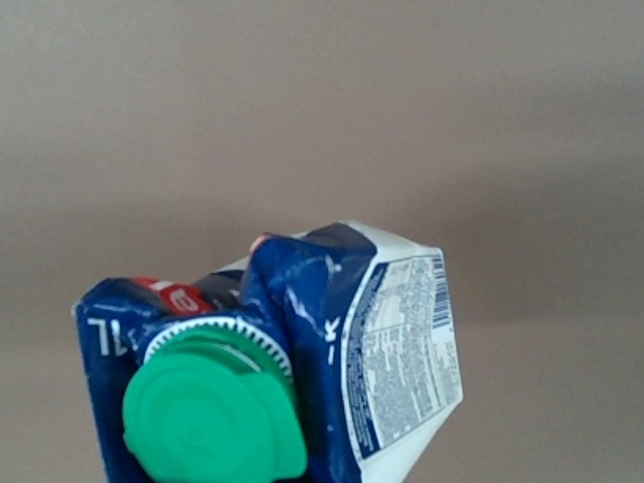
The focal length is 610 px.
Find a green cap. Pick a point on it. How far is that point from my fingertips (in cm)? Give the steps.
Where the fingertips would meet: at (255, 461), depth: about 16.4 cm
Green cap: at (213, 430), depth: about 10.0 cm
Forward = object depth - fingertip depth = 10.0 - 16.4 = -6.4 cm
Right of the fingertips: about -0.3 cm
Down from the fingertips: about -2.8 cm
Total distance = sqrt(forward^2 + right^2 + down^2) = sqrt((-6.4)^2 + (-0.3)^2 + (-2.8)^2) = 7.0 cm
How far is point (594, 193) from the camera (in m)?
0.40
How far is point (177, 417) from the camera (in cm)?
10.1
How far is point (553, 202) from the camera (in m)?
0.40
